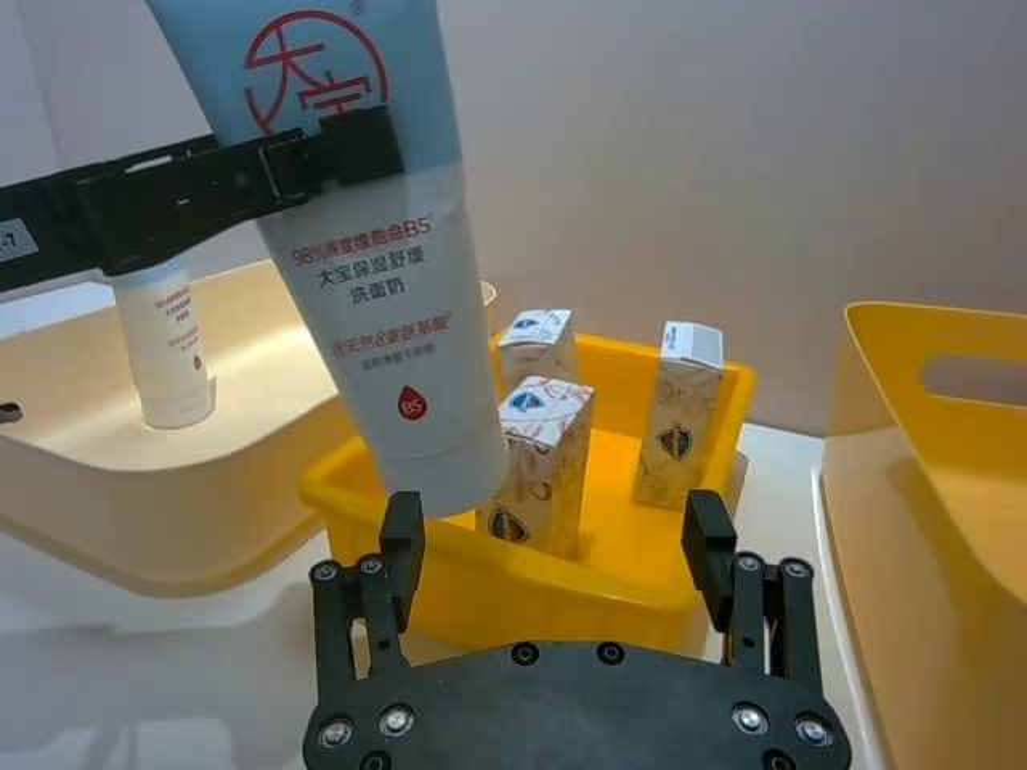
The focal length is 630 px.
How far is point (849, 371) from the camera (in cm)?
35.0
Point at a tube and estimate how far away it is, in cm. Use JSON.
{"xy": [376, 255], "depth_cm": 18.3}
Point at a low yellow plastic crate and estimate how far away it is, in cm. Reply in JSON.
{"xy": [490, 592], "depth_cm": 25.8}
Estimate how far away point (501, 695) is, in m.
0.113
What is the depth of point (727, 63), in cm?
40.7
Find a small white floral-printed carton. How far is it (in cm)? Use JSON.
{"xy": [690, 377], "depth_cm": 34.2}
